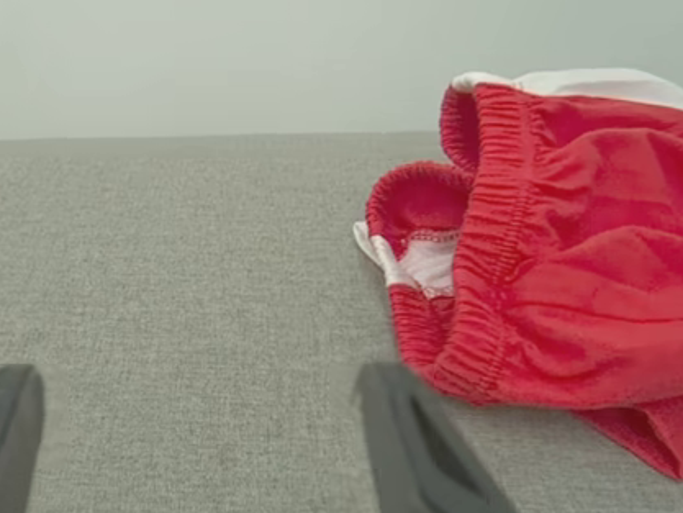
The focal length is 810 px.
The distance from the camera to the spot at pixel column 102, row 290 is 0.293 meters.
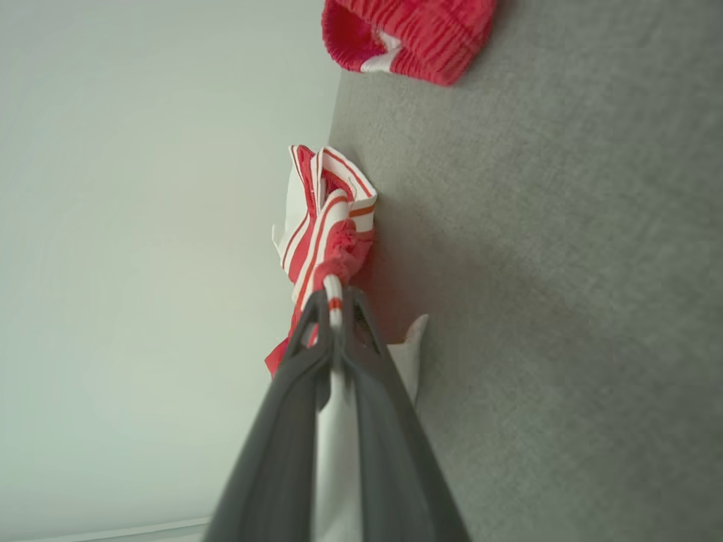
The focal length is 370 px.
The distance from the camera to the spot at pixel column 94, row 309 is 0.570 meters.
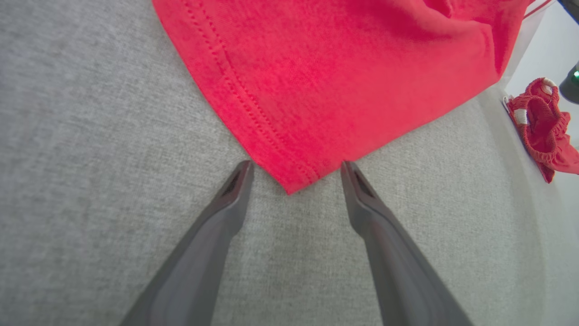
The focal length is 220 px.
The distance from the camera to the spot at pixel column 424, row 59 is 0.168 meters.
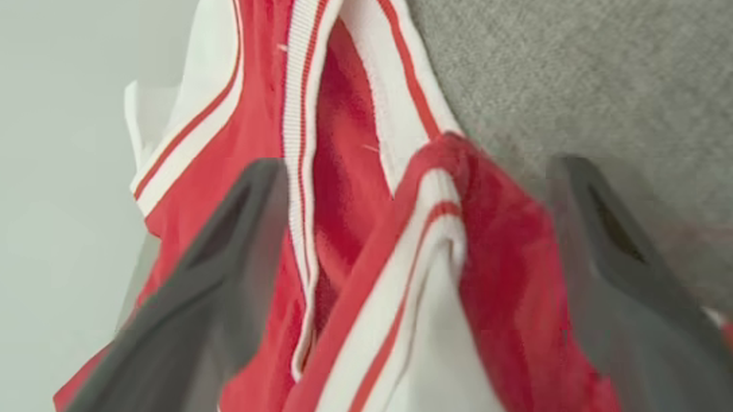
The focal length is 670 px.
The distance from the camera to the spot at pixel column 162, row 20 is 0.549 meters.
